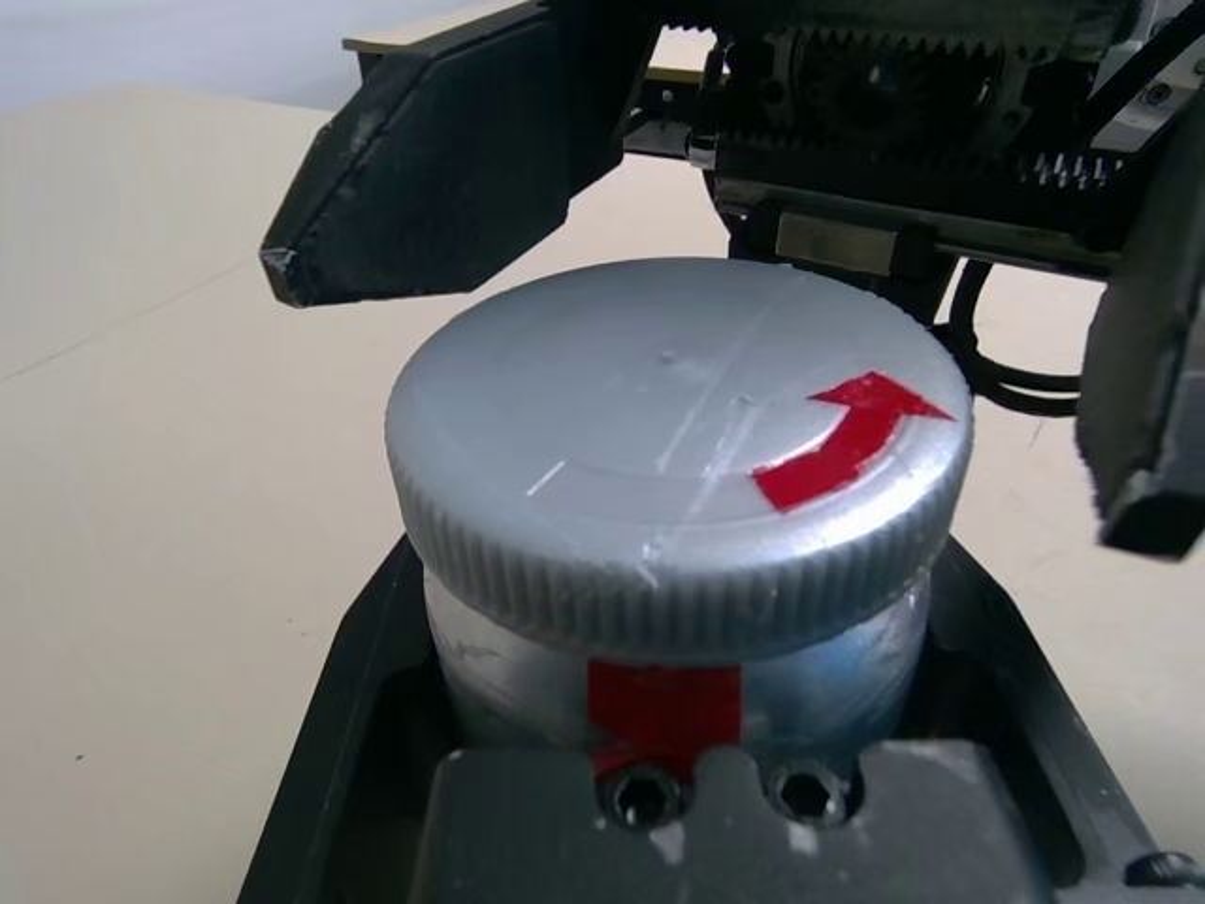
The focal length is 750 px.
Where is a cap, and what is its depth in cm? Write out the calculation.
Location: (659, 415)
Opposite edges: (390, 461), (966, 461)
Apparent size = 966 - 390 = 576 px
Actual size ≈ 5.5 cm
Distance from the camera = focal length · actual size / apparent size = 750 · 5.5 / 576 = 7.2 cm
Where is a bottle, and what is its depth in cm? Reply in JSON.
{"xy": [501, 660], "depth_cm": 7.3}
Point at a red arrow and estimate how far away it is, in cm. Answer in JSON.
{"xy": [846, 441], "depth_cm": 7.0}
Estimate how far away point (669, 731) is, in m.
0.068
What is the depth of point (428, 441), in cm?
7.3
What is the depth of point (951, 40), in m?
0.119
